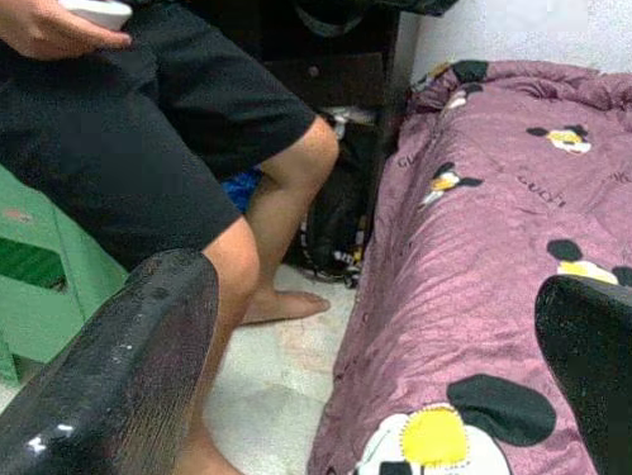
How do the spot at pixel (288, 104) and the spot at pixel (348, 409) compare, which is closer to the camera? The spot at pixel (348, 409).
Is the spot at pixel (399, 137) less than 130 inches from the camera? Yes.
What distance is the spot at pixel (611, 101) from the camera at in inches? 47.9 inches.
